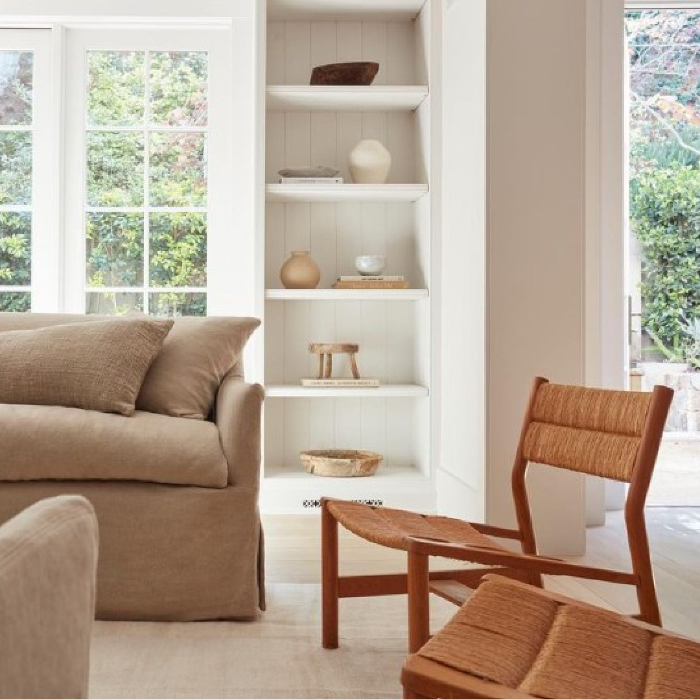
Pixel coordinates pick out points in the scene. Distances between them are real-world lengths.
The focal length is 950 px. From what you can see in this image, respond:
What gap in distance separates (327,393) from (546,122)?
1.56 meters

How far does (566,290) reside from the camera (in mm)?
3393

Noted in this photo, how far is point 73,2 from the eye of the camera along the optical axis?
454 cm

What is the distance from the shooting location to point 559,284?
11.1 ft

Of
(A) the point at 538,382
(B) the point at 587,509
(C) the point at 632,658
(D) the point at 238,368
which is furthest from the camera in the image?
(B) the point at 587,509

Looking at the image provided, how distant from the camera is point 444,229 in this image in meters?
4.02

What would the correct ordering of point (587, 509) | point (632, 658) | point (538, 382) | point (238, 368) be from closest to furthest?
point (632, 658) → point (538, 382) → point (238, 368) → point (587, 509)

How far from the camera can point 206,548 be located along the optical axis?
2604 millimetres

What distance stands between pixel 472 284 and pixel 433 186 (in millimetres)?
868

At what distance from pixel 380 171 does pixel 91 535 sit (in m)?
3.79

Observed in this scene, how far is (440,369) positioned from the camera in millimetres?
4246

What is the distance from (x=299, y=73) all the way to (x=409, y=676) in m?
3.93

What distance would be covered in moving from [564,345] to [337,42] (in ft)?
7.00

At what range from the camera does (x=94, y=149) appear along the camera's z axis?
4.66 meters

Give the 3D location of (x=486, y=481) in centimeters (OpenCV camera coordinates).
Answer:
(48, 47, 336)

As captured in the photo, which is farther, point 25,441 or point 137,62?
point 137,62

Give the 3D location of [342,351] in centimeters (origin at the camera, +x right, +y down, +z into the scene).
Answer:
(-3, 1, 434)

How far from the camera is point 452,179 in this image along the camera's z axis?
153 inches

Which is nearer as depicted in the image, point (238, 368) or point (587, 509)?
point (238, 368)

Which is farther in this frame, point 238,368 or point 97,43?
point 97,43

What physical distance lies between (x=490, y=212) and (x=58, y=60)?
245cm

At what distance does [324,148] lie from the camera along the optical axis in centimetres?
469

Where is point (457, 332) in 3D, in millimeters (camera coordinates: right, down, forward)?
(429, -69, 3787)
